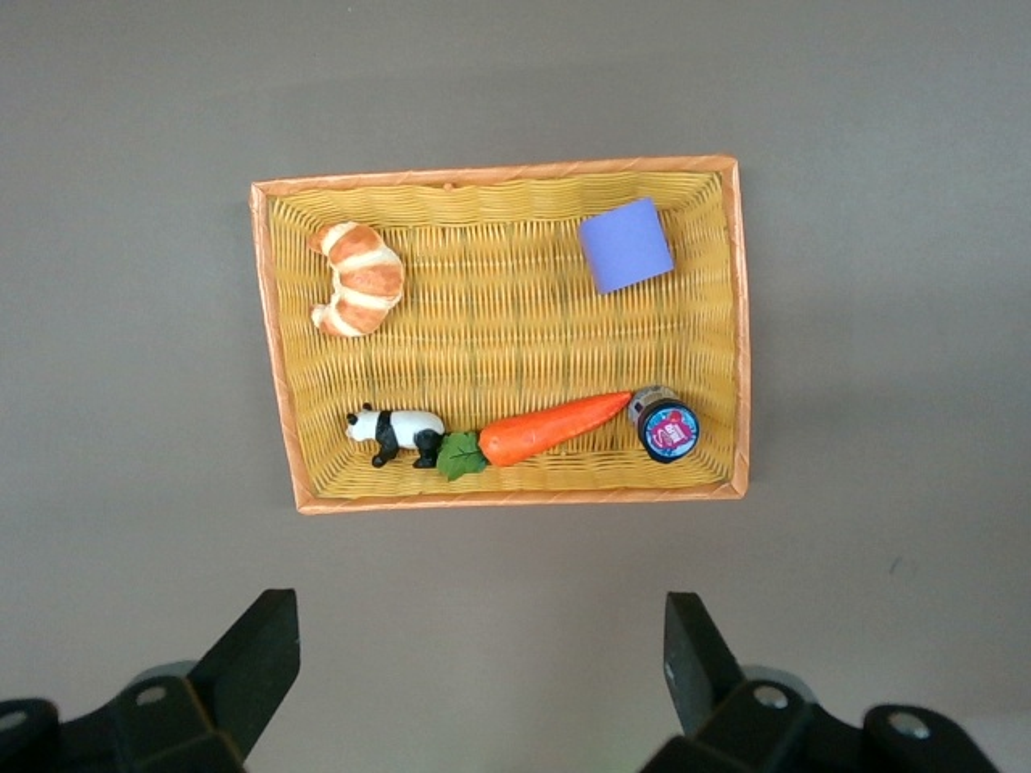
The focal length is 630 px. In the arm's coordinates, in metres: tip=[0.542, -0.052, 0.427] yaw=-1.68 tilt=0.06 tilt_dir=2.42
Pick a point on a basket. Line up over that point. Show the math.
Basket: at (500, 330)
Spot straight below the gripper: (524, 399)
Offset right in the image ≈ -0.021 m
Offset up in the image ≈ 0.064 m
Image right, in the arm's axes = (cos(yaw), sin(yaw)) = (cos(-1.68), sin(-1.68)) = (-0.109, -0.994)
Image up, in the arm's axes = (-sin(yaw), cos(yaw)) = (0.994, -0.109)
Move = offset right × image right + offset up × image up = -0.021 × (-0.109, -0.994) + 0.064 × (0.994, -0.109) = (0.066, 0.014) m
New position = tip + move = (0.542, -0.052) + (0.066, 0.014) = (0.608, -0.038) m
Length of the move = √(0.066² + 0.014²) = 0.067 m
Already lined up (within 0.02 m)? 0.067 ≥ 0.02, so no
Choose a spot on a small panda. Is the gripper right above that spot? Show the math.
Small panda: at (398, 430)
Spot straight below the gripper: (524, 399)
Offset right in the image ≈ -0.113 m
Offset up in the image ≈ -0.023 m
Image right, in the arm's axes = (cos(yaw), sin(yaw)) = (cos(-1.68), sin(-1.68)) = (-0.109, -0.994)
Image up, in the arm's axes = (-sin(yaw), cos(yaw)) = (0.994, -0.109)
Move = offset right × image right + offset up × image up = -0.113 × (-0.109, -0.994) + (-0.023) × (0.994, -0.109) = (-0.011, 0.115) m
New position = tip + move = (0.542, -0.052) + (-0.011, 0.115) = (0.531, 0.063) m
Length of the move = √((-0.011)² + 0.115²) = 0.116 m
Lined up (within 0.02 m)? 0.116 ≥ 0.02, so no
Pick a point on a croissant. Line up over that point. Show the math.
Croissant: at (366, 266)
Spot straight below the gripper: (524, 399)
Offset right in the image ≈ -0.128 m
Offset up in the image ≈ 0.122 m
Image right, in the arm's axes = (cos(yaw), sin(yaw)) = (cos(-1.68), sin(-1.68)) = (-0.109, -0.994)
Image up, in the arm's axes = (-sin(yaw), cos(yaw)) = (0.994, -0.109)
Move = offset right × image right + offset up × image up = -0.128 × (-0.109, -0.994) + 0.122 × (0.994, -0.109) = (0.135, 0.114) m
New position = tip + move = (0.542, -0.052) + (0.135, 0.114) = (0.677, 0.062) m
Length of the move = √(0.135² + 0.114²) = 0.177 m
Already lined up (within 0.02 m)? 0.177 ≥ 0.02, so no
